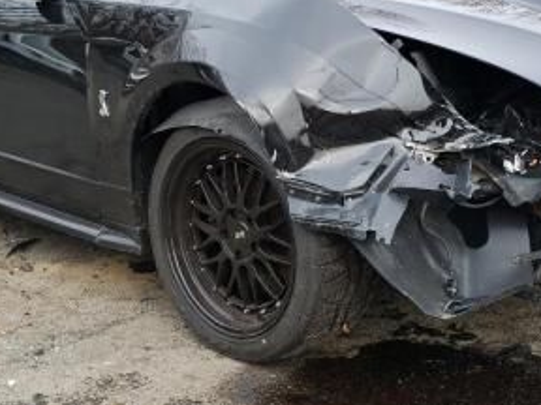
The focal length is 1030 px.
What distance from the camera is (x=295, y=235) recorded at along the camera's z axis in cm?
310

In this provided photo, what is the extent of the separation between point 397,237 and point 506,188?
0.33m

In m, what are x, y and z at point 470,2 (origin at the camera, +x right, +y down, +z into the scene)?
(0.67, -0.67, 3.38)

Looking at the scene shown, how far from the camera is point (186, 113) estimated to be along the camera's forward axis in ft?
11.1

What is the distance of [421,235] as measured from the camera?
2.92 meters

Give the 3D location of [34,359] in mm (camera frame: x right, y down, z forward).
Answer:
(-793, 528, 3535)

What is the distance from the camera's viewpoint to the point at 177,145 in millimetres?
3425

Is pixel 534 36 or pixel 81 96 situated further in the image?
pixel 81 96

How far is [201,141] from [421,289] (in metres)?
0.91

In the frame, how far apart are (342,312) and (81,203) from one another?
1.18 metres

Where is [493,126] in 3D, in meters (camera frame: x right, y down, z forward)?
(0.67, -0.23, 3.04)

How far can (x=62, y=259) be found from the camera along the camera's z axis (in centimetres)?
443

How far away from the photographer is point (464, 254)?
115 inches

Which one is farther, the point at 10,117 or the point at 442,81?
the point at 10,117

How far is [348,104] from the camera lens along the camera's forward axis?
2915mm

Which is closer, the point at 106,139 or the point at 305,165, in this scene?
the point at 305,165

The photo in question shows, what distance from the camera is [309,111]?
116 inches

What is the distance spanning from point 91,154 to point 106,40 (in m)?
0.43

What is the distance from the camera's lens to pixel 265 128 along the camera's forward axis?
301 centimetres

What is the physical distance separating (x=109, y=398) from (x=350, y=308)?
2.63 ft

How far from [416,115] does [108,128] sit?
121 centimetres
